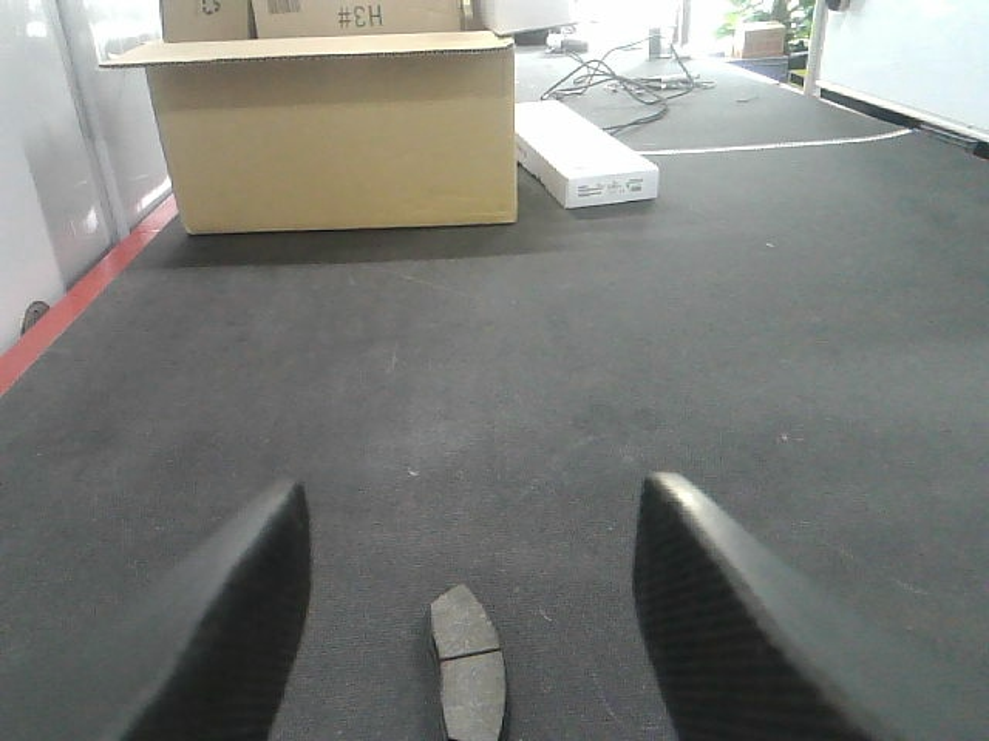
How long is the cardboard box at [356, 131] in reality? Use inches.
18 inches.
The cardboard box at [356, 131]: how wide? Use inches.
10 inches.
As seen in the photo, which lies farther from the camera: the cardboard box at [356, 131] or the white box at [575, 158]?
The white box.
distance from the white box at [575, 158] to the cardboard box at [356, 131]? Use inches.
14 inches.
